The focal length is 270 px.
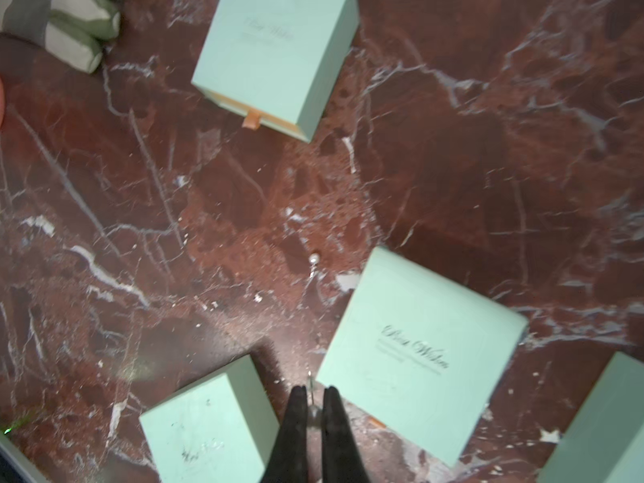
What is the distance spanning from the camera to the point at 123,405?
25.9cm

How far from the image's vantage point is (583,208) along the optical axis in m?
0.18

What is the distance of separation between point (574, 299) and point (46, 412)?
0.49m

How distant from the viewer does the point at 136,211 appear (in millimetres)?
257

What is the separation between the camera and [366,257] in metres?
0.21

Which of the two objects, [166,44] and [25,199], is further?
[25,199]

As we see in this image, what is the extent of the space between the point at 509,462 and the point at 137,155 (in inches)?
14.93

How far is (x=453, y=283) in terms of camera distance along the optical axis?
16.2 centimetres

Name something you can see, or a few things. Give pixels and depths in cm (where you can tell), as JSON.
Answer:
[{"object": "closed mint box", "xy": [419, 355], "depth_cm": 16.4}, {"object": "earrings", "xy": [311, 384]}]

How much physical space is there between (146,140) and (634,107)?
0.37 metres

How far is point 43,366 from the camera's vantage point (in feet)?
0.94

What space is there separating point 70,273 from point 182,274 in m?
0.14

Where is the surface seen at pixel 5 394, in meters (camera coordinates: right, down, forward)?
(-0.370, 0.167, 0.300)

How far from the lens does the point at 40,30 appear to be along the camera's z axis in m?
0.28

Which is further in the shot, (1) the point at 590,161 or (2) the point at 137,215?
(2) the point at 137,215

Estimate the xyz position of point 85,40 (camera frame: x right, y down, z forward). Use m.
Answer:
(-0.232, -0.184, 0.258)

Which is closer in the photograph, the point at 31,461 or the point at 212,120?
the point at 212,120

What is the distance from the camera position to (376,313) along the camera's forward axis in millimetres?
170
